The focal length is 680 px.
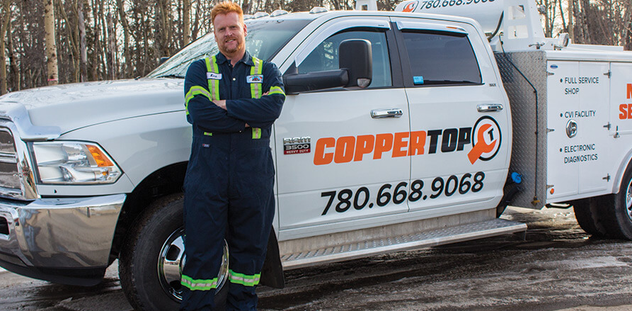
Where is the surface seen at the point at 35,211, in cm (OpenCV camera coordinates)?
(-153, 31, 375)

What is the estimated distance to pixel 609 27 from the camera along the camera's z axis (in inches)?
1348

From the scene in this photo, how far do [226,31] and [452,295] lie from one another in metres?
2.53

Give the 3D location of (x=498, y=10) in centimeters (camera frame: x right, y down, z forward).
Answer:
(183, -145, 670)

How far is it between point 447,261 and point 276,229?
218 centimetres

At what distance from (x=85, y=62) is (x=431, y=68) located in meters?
25.4

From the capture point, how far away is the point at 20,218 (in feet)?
12.4

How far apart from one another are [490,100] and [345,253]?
1982mm

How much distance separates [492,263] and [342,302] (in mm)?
1778

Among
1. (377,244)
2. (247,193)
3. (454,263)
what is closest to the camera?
(247,193)

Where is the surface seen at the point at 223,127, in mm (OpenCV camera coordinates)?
(-517, -156, 3830)

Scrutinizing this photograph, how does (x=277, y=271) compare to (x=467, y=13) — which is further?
(x=467, y=13)

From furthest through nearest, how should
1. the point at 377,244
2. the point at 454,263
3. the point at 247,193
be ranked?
the point at 454,263
the point at 377,244
the point at 247,193

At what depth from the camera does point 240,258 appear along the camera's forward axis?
4099 millimetres

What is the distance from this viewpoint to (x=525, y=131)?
604cm

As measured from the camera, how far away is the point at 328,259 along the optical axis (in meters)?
4.65

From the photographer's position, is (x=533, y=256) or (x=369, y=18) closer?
(x=369, y=18)

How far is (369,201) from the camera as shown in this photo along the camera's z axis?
502 centimetres

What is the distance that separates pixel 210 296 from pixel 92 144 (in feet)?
3.66

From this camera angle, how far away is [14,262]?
160 inches

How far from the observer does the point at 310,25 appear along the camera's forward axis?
15.9 ft

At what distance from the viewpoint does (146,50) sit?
133 ft

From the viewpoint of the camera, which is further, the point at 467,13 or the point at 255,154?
the point at 467,13
